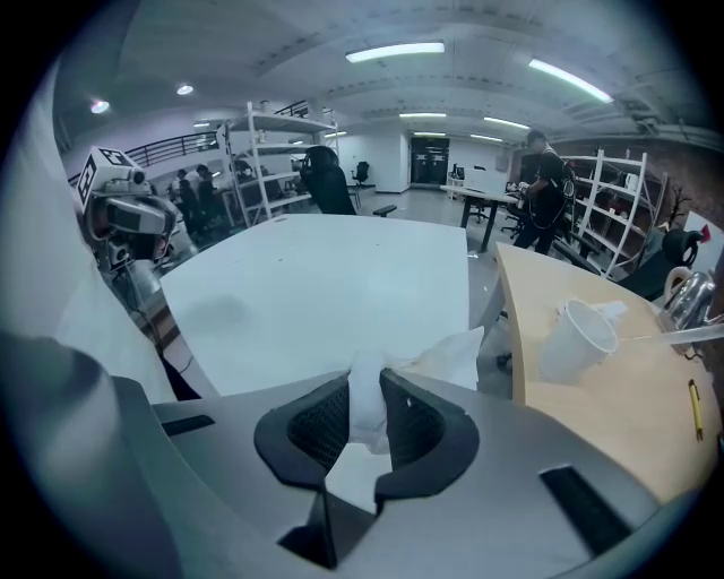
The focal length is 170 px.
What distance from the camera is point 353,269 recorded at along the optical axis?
0.982 feet

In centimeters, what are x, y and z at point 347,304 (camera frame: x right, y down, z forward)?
(-2.9, 2.2, 22.9)

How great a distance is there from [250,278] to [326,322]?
21.4 cm

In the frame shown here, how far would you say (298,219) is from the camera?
629mm

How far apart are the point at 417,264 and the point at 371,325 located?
0.16 meters

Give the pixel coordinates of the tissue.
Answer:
(363, 408)

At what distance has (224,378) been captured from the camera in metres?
0.14

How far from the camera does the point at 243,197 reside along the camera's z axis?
204.2 cm

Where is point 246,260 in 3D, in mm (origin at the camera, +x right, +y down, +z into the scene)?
(-303, -68, 365)

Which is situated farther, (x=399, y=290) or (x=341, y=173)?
(x=341, y=173)

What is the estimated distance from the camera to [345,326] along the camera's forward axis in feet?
0.66

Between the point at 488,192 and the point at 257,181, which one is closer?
the point at 488,192

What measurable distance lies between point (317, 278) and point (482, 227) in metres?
3.49

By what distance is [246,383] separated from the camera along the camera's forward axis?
14.1 cm

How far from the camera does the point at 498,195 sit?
137.4 centimetres

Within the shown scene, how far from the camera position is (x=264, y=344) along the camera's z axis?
18.1cm

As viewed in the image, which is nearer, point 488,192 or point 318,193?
point 318,193

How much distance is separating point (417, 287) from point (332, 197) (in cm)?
107.5
